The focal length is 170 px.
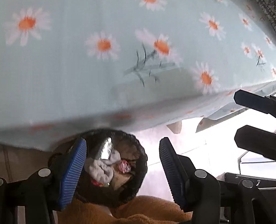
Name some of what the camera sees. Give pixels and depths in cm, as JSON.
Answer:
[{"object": "daisy-cloth table", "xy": [74, 54], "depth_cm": 16.1}, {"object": "black-lined trash bin", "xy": [115, 170], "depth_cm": 52.6}]

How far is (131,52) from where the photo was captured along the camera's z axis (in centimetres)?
18.6

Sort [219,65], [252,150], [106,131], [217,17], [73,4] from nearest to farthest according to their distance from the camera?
[252,150] → [73,4] → [219,65] → [217,17] → [106,131]

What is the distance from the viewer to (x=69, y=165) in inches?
3.42

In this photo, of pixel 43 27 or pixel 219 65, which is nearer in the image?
pixel 43 27

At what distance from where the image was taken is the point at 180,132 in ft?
3.939

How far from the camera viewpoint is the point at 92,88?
6.34 inches

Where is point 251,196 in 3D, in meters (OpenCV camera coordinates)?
(0.055, 0.041, 0.059)

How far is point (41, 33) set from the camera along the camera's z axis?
0.152 m

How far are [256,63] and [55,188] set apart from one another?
40.4 cm

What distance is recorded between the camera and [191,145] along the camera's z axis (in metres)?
1.211

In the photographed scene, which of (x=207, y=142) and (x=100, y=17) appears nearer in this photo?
(x=100, y=17)

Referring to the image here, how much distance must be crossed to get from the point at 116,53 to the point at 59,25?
0.079m

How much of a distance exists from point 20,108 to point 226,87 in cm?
26.8

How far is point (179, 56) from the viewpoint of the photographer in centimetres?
21.0

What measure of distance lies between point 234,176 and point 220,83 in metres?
1.305

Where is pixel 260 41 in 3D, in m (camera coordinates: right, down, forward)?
(0.345, -0.183, 0.341)

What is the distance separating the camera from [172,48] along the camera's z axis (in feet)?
0.686
